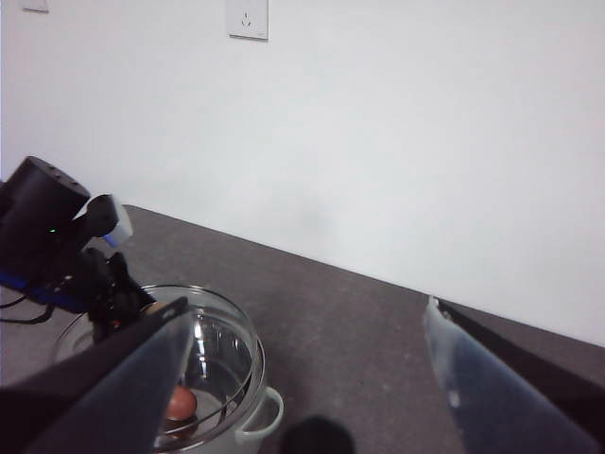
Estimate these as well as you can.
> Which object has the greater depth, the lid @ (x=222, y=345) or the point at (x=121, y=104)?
The point at (x=121, y=104)
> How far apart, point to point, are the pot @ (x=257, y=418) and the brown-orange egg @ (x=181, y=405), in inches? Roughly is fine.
About 5 in
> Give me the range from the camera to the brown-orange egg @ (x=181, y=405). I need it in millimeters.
About 561 mm
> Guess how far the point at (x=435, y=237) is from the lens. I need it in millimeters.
About 839 mm
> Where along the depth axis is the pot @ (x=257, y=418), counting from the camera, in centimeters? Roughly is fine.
About 51 cm
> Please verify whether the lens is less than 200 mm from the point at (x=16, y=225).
No
